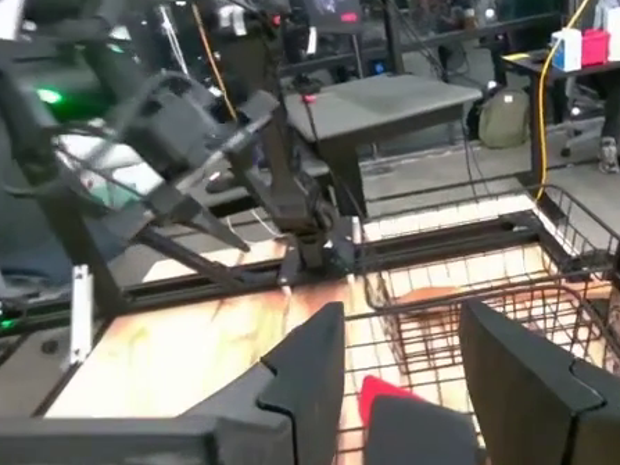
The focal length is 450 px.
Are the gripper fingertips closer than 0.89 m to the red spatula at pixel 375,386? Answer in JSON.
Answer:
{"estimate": true}
